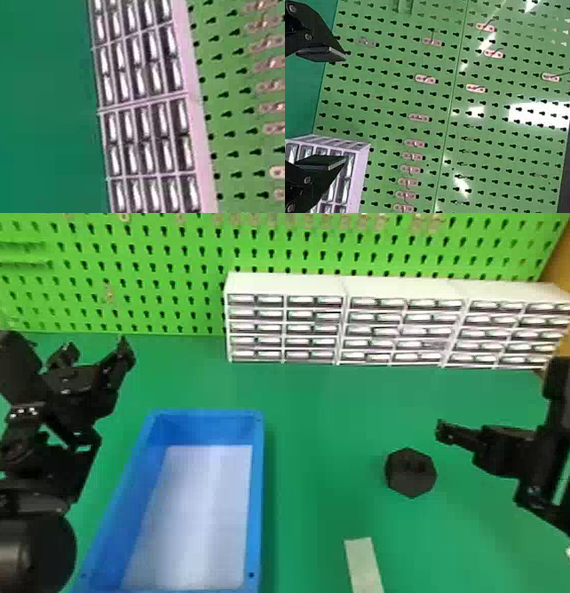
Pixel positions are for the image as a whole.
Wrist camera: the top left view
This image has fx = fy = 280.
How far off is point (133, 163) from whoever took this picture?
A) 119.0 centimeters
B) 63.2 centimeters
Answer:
B
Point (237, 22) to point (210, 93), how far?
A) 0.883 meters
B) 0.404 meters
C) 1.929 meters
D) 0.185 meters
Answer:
D
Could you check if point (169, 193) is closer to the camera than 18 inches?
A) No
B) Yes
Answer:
A
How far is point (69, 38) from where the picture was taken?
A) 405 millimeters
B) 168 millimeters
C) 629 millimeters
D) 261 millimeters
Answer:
C
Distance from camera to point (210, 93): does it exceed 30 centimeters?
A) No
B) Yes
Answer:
B
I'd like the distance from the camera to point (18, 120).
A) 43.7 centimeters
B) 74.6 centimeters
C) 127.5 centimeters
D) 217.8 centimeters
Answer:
A
